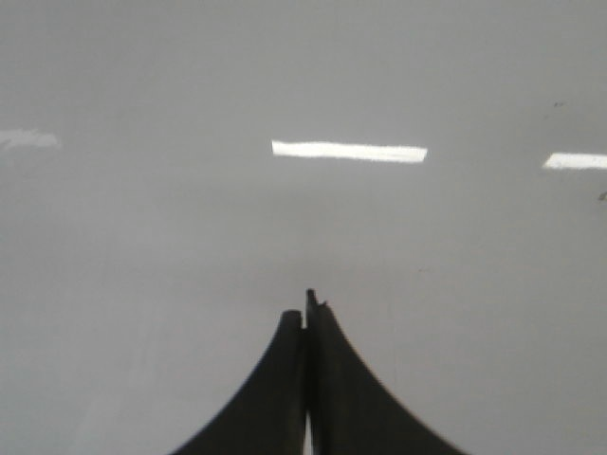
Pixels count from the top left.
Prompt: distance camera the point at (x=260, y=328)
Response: Estimated at 0.407 metres.

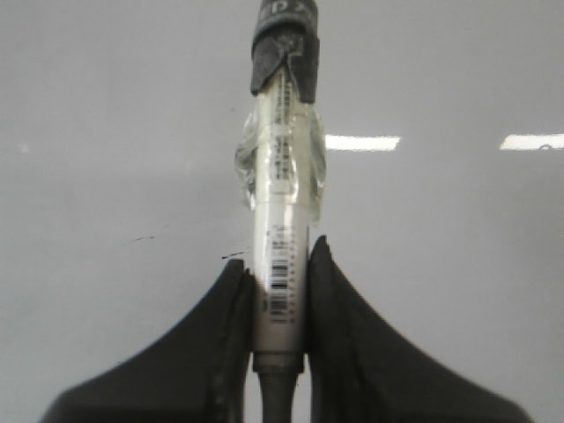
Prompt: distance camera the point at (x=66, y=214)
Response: Estimated at 0.222 metres.

